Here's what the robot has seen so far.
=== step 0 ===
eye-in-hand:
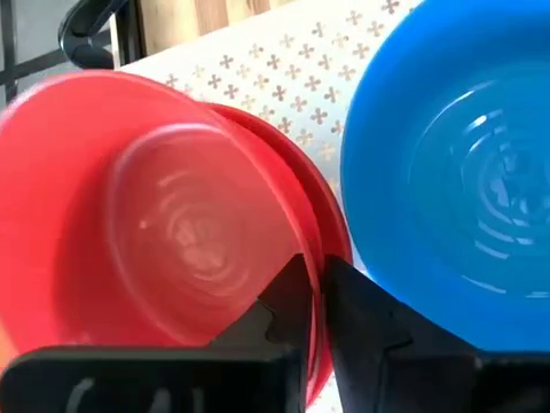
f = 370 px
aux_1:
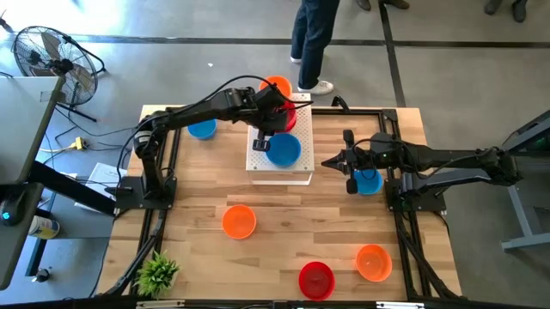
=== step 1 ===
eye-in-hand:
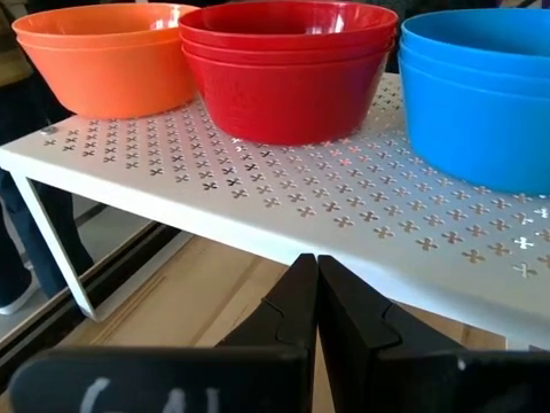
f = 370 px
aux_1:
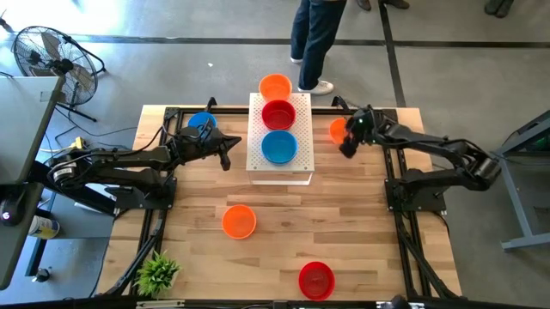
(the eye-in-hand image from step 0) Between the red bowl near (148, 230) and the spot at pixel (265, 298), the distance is 92 millimetres.
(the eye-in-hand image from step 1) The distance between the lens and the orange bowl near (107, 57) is 214 millimetres.
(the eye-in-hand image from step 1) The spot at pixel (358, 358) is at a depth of 67 millimetres.
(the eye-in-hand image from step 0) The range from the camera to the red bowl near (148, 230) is 153 millimetres.
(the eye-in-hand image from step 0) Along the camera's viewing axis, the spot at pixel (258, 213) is 134 millimetres out.
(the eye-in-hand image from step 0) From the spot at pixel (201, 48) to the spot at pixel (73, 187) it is 107 millimetres.
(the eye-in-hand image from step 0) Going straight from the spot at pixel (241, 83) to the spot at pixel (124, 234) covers 97 millimetres.
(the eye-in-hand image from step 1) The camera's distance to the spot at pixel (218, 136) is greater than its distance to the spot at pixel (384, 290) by 93 millimetres.
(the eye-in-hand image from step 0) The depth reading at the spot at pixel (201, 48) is 207 millimetres.
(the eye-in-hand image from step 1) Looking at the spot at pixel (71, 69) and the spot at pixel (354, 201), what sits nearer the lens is the spot at pixel (354, 201).
